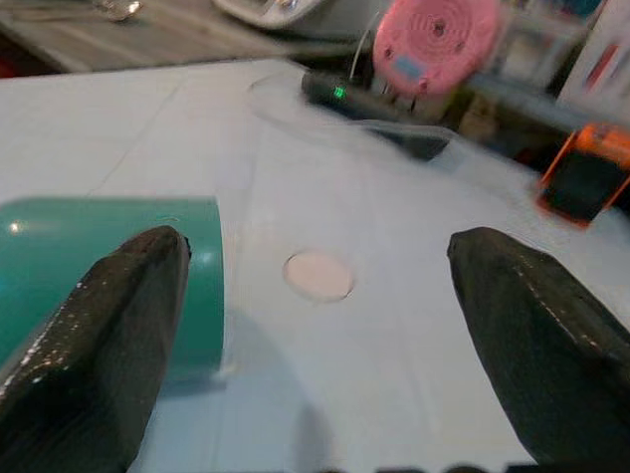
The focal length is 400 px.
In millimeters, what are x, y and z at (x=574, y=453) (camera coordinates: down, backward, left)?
(34, -63, -41)

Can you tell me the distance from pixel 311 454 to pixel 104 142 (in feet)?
1.00

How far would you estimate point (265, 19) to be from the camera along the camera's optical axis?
0.78 metres

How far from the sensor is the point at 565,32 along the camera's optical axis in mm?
460

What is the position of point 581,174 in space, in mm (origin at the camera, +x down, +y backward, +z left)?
(-62, -396, -269)

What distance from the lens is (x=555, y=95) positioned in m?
0.49

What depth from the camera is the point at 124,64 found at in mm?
508

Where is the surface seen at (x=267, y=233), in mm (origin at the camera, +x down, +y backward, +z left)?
(-2, -298, 36)

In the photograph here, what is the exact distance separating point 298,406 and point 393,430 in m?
0.05

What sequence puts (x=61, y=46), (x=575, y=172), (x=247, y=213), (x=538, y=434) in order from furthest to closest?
(x=61, y=46), (x=575, y=172), (x=247, y=213), (x=538, y=434)

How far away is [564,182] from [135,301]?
453 millimetres

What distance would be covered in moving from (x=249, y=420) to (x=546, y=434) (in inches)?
5.92

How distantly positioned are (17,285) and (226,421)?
0.11 m

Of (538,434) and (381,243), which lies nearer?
(538,434)

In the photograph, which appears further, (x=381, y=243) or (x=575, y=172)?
(x=575, y=172)

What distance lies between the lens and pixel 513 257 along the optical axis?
76 millimetres

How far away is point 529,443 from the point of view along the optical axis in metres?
0.07

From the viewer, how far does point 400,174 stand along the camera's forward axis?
42.4cm

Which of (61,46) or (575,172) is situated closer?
(575,172)

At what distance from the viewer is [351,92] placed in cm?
50.8

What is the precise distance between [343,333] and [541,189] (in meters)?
0.36

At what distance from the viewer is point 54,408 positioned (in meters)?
0.05

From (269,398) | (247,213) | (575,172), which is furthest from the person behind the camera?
(575,172)
